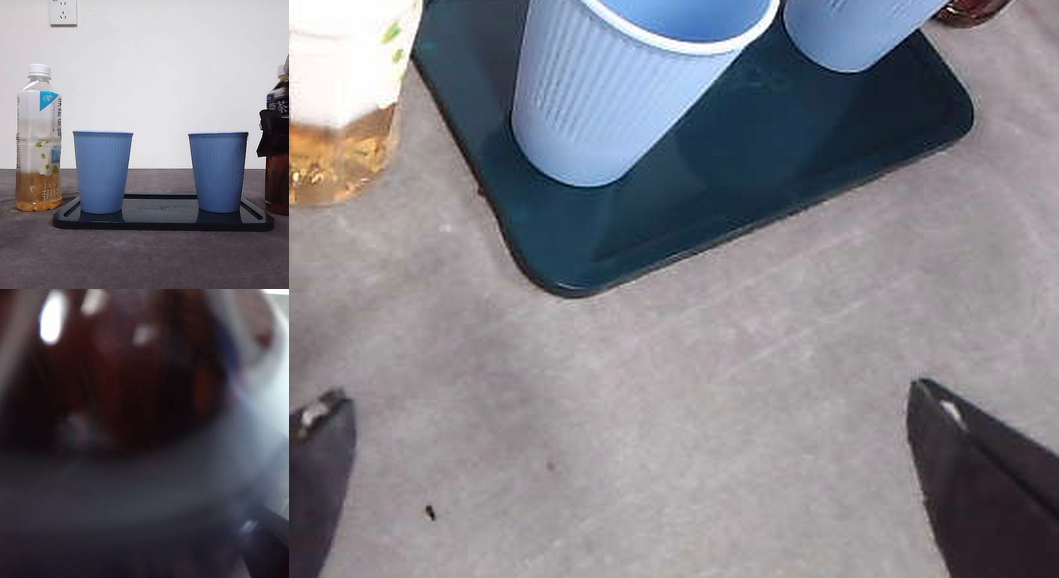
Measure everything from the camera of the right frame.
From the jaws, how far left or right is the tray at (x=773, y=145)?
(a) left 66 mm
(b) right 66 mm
(b) right 66 mm
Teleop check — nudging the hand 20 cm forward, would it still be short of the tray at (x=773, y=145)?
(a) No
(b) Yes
(b) Yes
